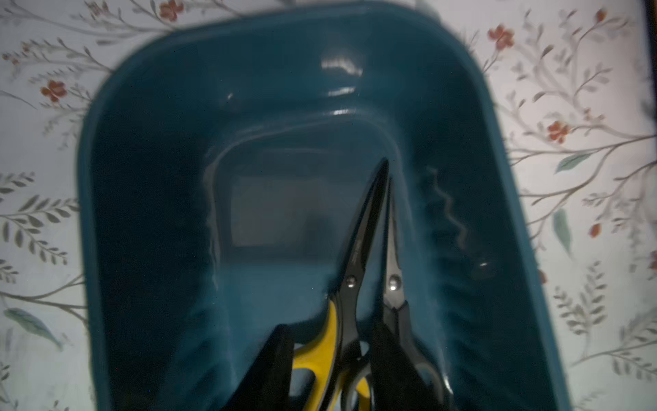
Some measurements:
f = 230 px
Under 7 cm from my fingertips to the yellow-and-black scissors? Yes.
